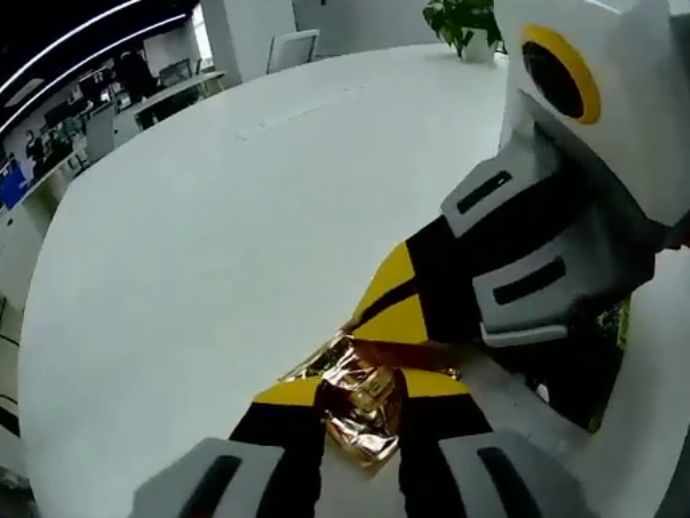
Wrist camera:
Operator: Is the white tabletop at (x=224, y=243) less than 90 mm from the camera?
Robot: no
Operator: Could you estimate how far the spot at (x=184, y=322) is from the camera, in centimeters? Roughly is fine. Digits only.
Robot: 16
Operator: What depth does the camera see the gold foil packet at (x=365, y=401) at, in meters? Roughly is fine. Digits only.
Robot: 0.12
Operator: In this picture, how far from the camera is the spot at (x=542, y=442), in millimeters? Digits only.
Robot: 86
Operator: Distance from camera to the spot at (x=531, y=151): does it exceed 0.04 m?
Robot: yes
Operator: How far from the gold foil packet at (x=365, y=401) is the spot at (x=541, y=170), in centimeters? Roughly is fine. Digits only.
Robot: 12
